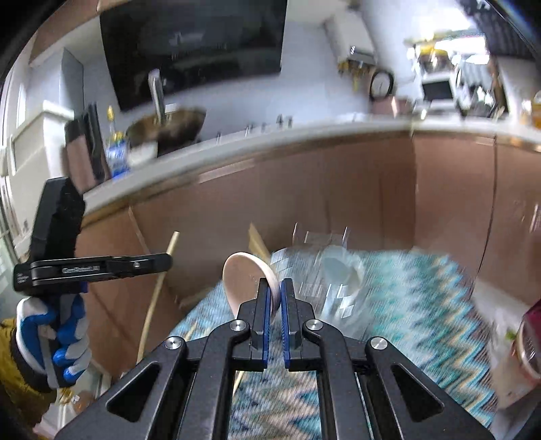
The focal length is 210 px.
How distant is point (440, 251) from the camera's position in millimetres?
845

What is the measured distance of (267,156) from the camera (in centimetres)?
55.6

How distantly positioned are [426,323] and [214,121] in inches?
45.96

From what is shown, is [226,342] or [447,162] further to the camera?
[447,162]

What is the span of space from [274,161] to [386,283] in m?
0.426

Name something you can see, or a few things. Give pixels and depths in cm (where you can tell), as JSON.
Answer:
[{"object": "chopstick", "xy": [152, 301]}, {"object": "drink cup", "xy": [522, 359]}, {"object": "wire utensil holder", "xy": [325, 271]}, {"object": "cloth", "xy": [406, 298], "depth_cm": 32.2}, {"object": "pink ceramic spoon", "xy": [245, 281], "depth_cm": 15.2}, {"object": "white countertop", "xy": [271, 135], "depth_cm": 53.4}]

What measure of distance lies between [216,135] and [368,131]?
749mm

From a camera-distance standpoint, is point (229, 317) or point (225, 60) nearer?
point (229, 317)

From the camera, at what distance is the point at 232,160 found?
1.710 ft

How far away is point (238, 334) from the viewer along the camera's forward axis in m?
0.076

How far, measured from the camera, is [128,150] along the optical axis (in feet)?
2.023

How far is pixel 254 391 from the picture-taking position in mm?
239

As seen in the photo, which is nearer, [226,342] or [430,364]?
[226,342]

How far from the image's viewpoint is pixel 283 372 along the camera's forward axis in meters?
0.264

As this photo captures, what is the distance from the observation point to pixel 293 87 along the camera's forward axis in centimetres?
105.3

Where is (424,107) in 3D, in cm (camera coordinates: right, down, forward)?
(78.0, -64.1, 73.7)

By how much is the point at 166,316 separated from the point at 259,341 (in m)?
0.646

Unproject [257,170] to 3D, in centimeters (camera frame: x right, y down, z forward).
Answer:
(-4.9, -16.6, 55.7)
